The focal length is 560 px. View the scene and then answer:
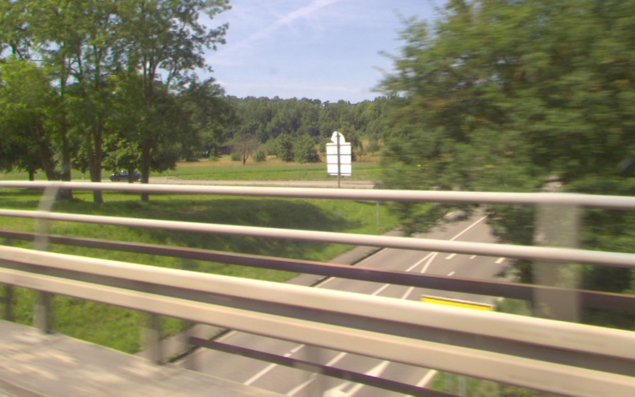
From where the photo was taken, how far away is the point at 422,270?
2908 centimetres

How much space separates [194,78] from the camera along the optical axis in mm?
37956

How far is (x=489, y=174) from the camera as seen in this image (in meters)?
11.1

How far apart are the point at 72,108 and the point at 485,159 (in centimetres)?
2166

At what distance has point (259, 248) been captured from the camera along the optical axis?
107ft

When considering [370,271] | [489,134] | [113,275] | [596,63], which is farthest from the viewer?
[370,271]

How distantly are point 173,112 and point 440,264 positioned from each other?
18816 millimetres

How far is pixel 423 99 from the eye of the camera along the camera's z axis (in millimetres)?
12265

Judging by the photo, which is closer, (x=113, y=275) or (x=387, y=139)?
(x=387, y=139)

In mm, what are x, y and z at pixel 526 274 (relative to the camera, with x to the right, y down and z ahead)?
(4644, 1610, 12508)

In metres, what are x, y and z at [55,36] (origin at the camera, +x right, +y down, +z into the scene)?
(-14.12, -8.36, 29.69)

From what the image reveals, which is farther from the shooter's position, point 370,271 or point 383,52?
point 370,271

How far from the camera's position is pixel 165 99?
3691 centimetres

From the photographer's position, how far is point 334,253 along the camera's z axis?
108 feet

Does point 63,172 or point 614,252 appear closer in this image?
point 614,252

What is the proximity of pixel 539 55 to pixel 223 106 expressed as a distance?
26488 millimetres

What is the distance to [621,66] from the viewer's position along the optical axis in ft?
36.6

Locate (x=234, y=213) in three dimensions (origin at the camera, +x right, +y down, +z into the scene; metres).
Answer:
(-5.23, 0.89, 35.35)

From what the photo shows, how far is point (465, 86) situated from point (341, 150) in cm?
3553

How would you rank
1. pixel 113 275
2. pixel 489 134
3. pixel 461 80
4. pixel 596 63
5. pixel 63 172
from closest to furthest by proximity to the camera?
pixel 596 63 → pixel 489 134 → pixel 461 80 → pixel 113 275 → pixel 63 172

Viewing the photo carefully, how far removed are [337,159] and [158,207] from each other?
18.8m

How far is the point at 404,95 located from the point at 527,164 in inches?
170

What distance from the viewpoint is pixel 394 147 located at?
44.9ft
